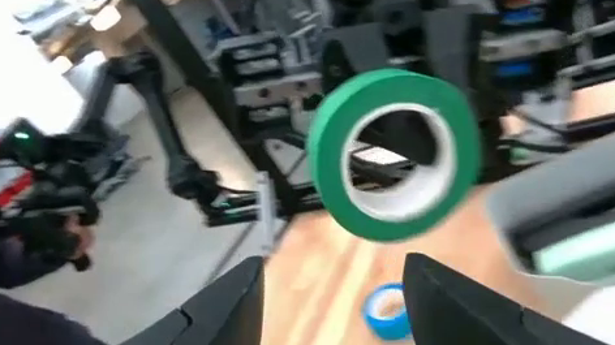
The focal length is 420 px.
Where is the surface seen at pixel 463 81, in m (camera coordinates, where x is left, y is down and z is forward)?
(-0.071, -0.042, 0.199)

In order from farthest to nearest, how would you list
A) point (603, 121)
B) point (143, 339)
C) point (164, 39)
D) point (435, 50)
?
point (164, 39) → point (603, 121) → point (435, 50) → point (143, 339)

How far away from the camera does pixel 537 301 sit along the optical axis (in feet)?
1.34

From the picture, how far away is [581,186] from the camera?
418 millimetres

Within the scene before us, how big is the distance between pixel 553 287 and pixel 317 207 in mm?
500

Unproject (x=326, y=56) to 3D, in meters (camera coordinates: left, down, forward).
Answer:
(-0.009, -0.056, 0.208)

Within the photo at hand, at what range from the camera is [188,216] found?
11.584ft

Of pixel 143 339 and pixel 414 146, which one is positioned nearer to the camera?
pixel 143 339

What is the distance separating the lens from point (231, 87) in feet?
0.75

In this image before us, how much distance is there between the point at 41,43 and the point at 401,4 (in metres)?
4.58

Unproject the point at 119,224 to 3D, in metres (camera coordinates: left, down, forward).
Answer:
(1.950, 0.539, 4.271)

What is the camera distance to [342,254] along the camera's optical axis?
65.2cm

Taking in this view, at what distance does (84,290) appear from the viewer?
11.037ft

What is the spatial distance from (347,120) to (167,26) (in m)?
0.57

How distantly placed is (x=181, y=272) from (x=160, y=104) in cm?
223.1

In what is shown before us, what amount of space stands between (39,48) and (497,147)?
4.43m

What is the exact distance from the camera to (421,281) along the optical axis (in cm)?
9.2

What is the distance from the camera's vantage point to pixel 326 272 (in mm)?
631

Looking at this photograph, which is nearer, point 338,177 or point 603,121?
point 338,177

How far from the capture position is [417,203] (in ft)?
0.57

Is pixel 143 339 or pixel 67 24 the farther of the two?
pixel 67 24

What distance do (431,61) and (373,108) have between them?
0.07m

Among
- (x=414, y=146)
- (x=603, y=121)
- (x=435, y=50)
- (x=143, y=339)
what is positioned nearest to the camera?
(x=143, y=339)
